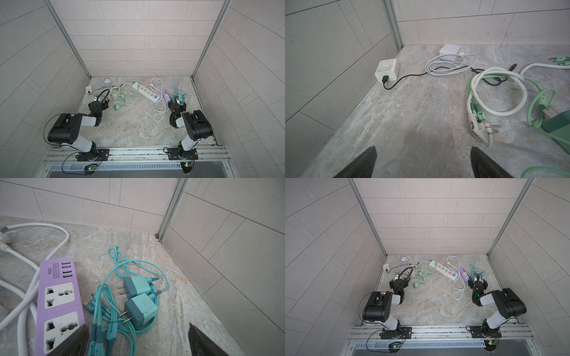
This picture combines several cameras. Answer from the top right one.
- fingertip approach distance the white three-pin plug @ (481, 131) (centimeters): 5.2
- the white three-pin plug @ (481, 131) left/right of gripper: right
